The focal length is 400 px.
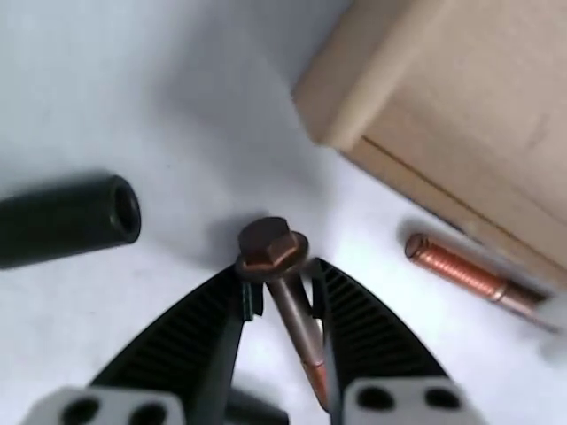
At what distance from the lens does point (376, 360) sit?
88 millimetres

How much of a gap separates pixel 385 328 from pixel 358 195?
0.037 meters

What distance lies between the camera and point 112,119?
0.339ft

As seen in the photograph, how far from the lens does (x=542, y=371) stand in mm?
139

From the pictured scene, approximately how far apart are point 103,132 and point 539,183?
0.119 m

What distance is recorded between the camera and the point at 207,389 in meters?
0.085

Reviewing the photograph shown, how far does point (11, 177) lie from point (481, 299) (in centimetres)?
14.2

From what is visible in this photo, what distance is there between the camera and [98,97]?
10.1 cm

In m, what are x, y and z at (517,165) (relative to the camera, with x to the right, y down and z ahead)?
(0.064, -0.013, 0.110)

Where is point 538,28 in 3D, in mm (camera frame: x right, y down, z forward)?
(62, -45, 97)

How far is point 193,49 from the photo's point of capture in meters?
0.098

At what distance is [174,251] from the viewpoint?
0.387 ft

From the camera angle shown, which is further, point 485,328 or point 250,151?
point 485,328

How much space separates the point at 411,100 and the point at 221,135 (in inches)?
1.96

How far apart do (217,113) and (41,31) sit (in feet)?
0.148

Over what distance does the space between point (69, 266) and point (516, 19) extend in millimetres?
137

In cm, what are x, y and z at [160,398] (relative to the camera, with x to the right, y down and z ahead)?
(-2.3, 3.5, 7.5)

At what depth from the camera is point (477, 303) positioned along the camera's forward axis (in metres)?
0.128

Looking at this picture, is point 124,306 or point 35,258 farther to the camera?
point 124,306

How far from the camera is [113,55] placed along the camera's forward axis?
9.8cm
